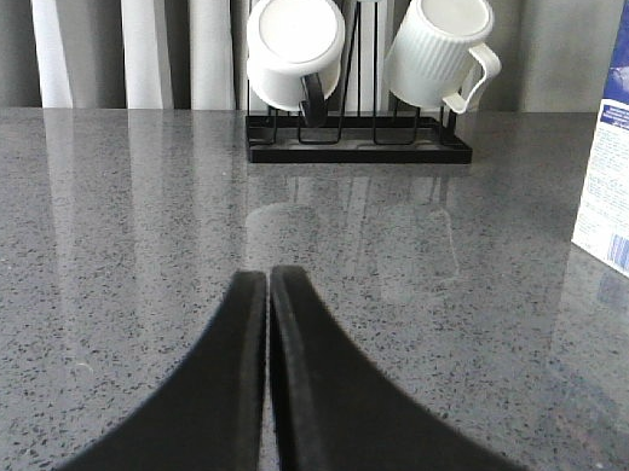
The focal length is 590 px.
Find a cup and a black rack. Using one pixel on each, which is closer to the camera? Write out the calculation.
Cup: pixel (446, 23), depth ~ 52.8 cm
Black rack: pixel (407, 137), depth ~ 67.0 cm
Depths: 52.8 < 67.0
Answer: cup
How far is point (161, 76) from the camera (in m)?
0.749
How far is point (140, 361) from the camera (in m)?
0.297
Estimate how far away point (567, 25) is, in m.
0.772
